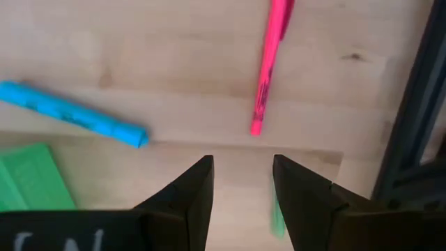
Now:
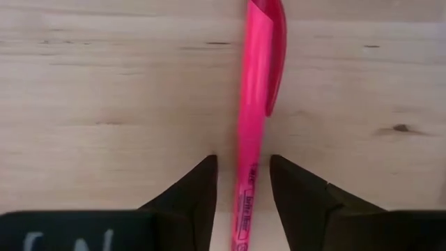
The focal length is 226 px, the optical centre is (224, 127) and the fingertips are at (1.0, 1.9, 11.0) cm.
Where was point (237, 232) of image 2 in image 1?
[258, 106]
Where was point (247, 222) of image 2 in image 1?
[264, 101]
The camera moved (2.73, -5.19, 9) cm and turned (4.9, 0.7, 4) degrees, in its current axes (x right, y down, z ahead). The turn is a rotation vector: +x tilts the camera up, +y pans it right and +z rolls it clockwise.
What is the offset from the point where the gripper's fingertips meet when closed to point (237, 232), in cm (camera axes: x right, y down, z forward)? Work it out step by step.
In image 1: (258, 106)
Lens distortion: small
With the camera's turn undone = (258, 106) rotated by (-4.9, -0.7, -4) degrees = (254, 123)
Shift in y = 123 - 232 = -109 px
Pixels from centre = 123 - 127 = -4 px
Depth = (focal length * move down - pixels from centre * move ahead) / shift = (226 * (-5.19) - (-4) * 9) / (-109) = (-1172.94 - (-36)) / (-109) = -1136.94 / (-109) = 10.4 cm
Right of the camera = (x - centre x) * depth / focal length = (237 - 224) * 10.4 / 226 = 0.6 cm
Down from the camera = (y - centre y) * depth / focal length = (232 - 127) * 10.4 / 226 = 4.8 cm
Offset = (right, down, depth) - fingertips = (0.6, 4.8, 10.4) - (1.0, 1.9, 11.0) = (-0.4, 2.9, -0.6) cm
Between the fingers? no
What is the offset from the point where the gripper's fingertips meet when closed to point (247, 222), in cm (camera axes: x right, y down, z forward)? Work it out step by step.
In image 1: (264, 101)
Lens distortion: small
With the camera's turn undone = (264, 101) rotated by (-4.9, -0.7, -4) degrees = (260, 118)
Shift in y = 118 - 222 = -104 px
Pixels from centre = 118 - 127 = -9 px
Depth = (focal length * move down - pixels from centre * move ahead) / shift = (226 * (-5.19) - (-9) * 9) / (-104) = (-1172.94 - (-81)) / (-104) = -1091.94 / (-104) = 10.5 cm
Right of the camera = (x - centre x) * depth / focal length = (247 - 224) * 10.5 / 226 = 1.1 cm
Down from the camera = (y - centre y) * depth / focal length = (222 - 127) * 10.5 / 226 = 4.4 cm
Offset = (right, down, depth) - fingertips = (1.1, 4.4, 10.5) - (1.0, 1.9, 11.0) = (0.1, 2.5, -0.5) cm
Between the fingers? no
